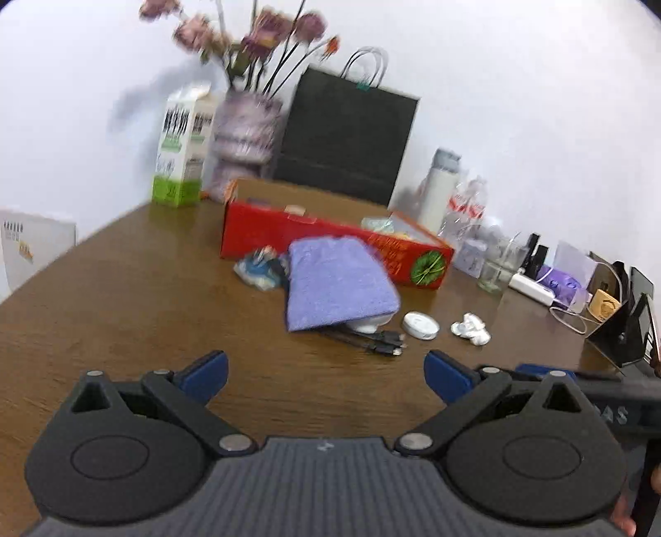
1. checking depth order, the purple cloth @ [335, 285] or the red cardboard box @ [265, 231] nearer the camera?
purple cloth
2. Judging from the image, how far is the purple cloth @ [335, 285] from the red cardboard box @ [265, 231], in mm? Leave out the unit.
119
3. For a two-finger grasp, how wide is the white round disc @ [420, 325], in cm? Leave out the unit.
4.2
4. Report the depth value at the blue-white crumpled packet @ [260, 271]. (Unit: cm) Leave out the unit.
32.4
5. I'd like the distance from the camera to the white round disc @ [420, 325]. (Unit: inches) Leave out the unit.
12.4
